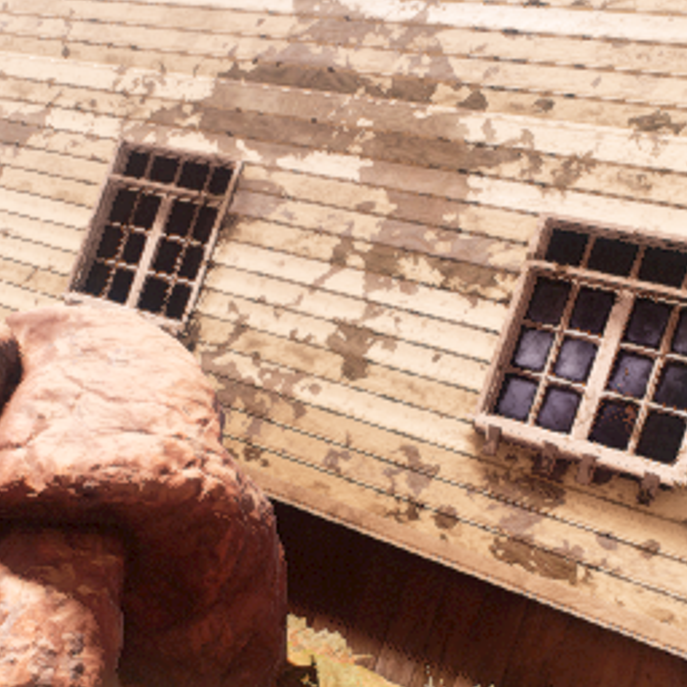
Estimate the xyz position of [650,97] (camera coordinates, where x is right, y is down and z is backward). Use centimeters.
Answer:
(205, -159, -579)

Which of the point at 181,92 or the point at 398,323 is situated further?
the point at 181,92

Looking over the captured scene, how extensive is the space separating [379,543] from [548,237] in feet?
7.96

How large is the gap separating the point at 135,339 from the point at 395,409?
199 centimetres

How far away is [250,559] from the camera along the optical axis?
4.33 meters

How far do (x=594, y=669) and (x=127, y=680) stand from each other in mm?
2820

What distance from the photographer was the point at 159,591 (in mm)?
4224

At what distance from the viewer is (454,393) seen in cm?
590

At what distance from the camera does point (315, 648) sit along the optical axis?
5791 mm

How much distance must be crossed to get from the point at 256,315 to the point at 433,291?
148 centimetres

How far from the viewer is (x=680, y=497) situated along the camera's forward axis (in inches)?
199

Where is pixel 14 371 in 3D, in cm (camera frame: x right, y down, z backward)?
(-171, 17, -460)

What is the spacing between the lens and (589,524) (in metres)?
5.24

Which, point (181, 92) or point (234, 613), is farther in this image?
point (181, 92)

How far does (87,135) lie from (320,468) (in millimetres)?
4032

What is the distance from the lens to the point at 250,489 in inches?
179

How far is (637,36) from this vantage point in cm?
595

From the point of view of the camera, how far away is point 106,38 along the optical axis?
8368 mm

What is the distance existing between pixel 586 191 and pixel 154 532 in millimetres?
3642

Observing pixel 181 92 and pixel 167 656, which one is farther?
pixel 181 92

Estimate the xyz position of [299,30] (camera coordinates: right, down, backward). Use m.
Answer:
(-0.34, -2.50, -7.33)

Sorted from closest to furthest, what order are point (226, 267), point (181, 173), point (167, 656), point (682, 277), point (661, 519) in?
point (167, 656) → point (661, 519) → point (682, 277) → point (226, 267) → point (181, 173)

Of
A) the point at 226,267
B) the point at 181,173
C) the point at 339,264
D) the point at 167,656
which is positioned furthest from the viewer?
the point at 181,173
